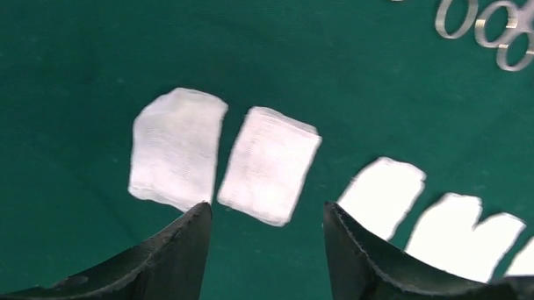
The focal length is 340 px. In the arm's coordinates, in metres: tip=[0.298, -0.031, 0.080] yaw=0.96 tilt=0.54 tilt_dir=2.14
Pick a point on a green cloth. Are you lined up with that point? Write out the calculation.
Green cloth: at (284, 25)
Going straight down, the gripper lands at: (248, 155)
Error right in the image ≈ 0.021 m
Error up in the image ≈ 0.075 m
Image right, in the arm's axes = (cos(yaw), sin(yaw)) = (cos(0.96), sin(0.96)) = (0.574, 0.819)
Image up, in the arm's axes = (-sin(yaw), cos(yaw)) = (-0.819, 0.574)
Move = error right × image right + error up × image up = 0.021 × (0.574, 0.819) + 0.075 × (-0.819, 0.574) = (-0.049, 0.060) m
Goal = tip + move = (0.298, -0.031) + (-0.049, 0.060) = (0.249, 0.029) m
Distance to move = √((-0.049)² + 0.060²) = 0.077 m
Lined up (within 0.02 m)? 0.077 ≥ 0.02, so no
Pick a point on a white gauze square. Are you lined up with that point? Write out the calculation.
White gauze square: at (274, 151)
Going straight down, the gripper lands at: (248, 155)
Error right in the image ≈ 0.015 m
Error up in the image ≈ 0.002 m
Image right, in the arm's axes = (cos(yaw), sin(yaw)) = (cos(0.96), sin(0.96)) = (0.574, 0.819)
Image up, in the arm's axes = (-sin(yaw), cos(yaw)) = (-0.819, 0.574)
Move = error right × image right + error up × image up = 0.015 × (0.574, 0.819) + 0.002 × (-0.819, 0.574) = (0.007, 0.013) m
Goal = tip + move = (0.298, -0.031) + (0.007, 0.013) = (0.305, -0.018) m
Distance to move = √(0.007² + 0.013²) = 0.015 m
Lined up (within 0.02 m)? 0.015 < 0.02, so yes
